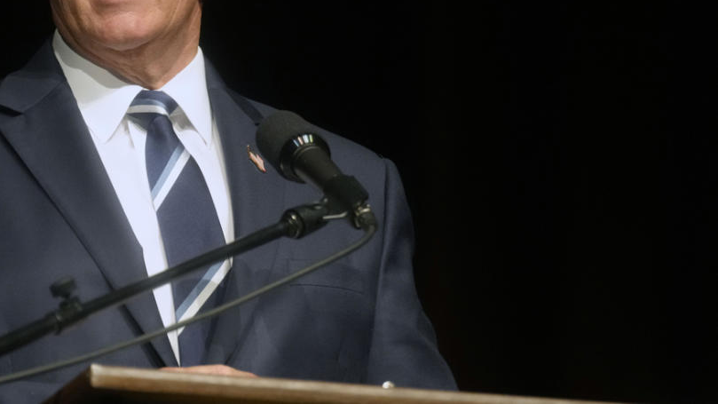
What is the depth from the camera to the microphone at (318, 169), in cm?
909.1
